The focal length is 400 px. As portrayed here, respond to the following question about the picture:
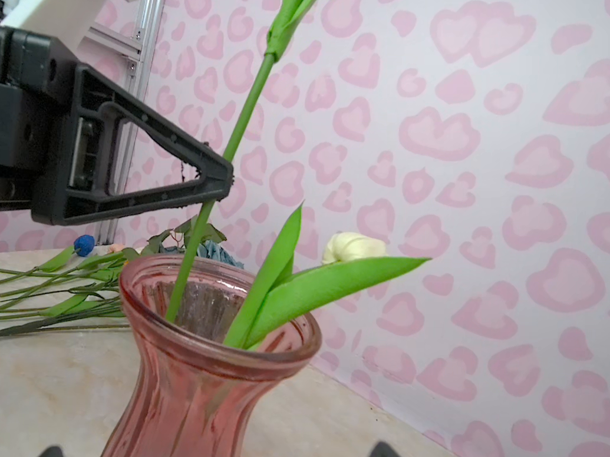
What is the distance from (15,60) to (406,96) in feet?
1.888

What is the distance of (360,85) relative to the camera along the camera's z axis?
2.159 ft

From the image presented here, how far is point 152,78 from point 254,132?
28.9cm

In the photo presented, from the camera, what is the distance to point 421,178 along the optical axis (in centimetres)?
62.5

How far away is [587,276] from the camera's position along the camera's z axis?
557mm

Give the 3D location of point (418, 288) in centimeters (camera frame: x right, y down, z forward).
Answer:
(15.5, 8.3, 62.3)

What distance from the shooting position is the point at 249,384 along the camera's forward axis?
0.505ft

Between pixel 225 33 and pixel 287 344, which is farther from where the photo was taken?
pixel 225 33

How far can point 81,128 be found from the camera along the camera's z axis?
15.3cm

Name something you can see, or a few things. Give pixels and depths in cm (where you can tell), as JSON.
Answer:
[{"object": "short white tulip", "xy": [353, 245], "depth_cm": 25.5}, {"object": "pink glass vase", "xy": [203, 376]}]

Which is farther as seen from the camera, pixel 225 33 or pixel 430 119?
pixel 225 33

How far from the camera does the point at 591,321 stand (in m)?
0.554

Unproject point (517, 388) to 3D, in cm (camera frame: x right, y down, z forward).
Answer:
(26.2, 19.5, 57.9)

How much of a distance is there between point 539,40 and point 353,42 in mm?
233

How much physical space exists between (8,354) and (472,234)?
1.974 feet

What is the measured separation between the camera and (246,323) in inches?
7.89

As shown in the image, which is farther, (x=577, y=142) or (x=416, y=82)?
(x=416, y=82)

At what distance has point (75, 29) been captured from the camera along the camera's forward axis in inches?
6.91
